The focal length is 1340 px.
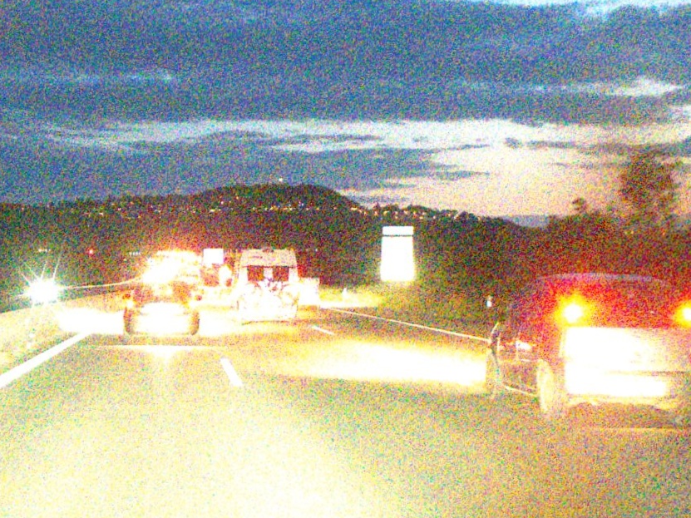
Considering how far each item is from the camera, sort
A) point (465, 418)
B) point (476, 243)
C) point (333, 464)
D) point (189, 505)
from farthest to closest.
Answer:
point (476, 243), point (465, 418), point (333, 464), point (189, 505)

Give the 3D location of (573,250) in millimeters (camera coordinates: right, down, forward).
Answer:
(9756, -325, 59318)

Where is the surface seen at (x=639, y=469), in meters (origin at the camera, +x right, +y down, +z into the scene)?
(2.43, 1.67, 11.47)

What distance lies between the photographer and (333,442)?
1302cm

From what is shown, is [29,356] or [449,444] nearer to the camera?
[449,444]

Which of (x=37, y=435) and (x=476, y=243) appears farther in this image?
(x=476, y=243)

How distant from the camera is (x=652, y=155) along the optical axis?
51020 millimetres

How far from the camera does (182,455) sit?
39.0 feet

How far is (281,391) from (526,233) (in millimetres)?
50753

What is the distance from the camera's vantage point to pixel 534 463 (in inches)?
463

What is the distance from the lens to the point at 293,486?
1019cm

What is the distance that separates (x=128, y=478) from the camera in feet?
34.3

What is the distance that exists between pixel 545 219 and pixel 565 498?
5523cm

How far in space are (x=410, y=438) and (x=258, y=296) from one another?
1166 inches

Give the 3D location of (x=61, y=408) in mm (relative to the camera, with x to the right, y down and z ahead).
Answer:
(-3384, 1711, 15793)

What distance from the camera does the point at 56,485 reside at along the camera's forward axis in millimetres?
9942

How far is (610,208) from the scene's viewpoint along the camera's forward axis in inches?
2234

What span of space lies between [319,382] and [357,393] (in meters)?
2.03

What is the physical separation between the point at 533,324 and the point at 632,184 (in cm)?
3723

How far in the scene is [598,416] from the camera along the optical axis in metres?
14.1

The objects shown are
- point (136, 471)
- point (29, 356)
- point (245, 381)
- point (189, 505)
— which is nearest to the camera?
point (189, 505)

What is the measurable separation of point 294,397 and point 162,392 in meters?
1.84
